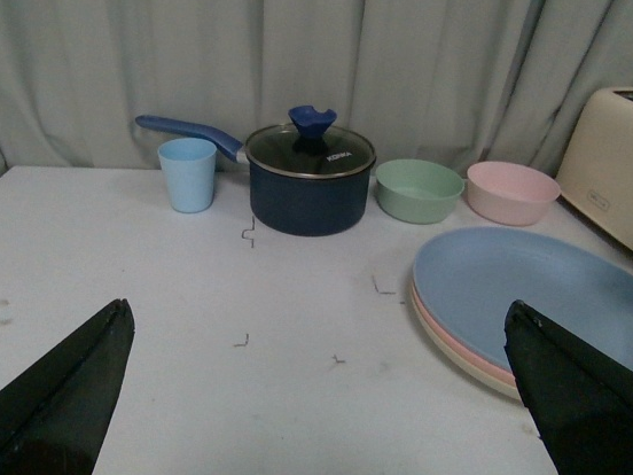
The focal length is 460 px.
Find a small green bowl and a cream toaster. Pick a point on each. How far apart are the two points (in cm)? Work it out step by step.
Small green bowl: at (422, 201), depth ≈ 58.3 cm
Cream toaster: at (595, 177), depth ≈ 60.1 cm
Offset across the image ≈ 23.9 cm
Depth offset = 60.1 - 58.3 = 1.8 cm
Total distance = √(offset across the image² + depth offset²) = √(23.9² + 1.8²) = 24.0 cm
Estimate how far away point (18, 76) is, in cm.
62.3
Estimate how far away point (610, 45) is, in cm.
58.6
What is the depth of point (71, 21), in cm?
57.4
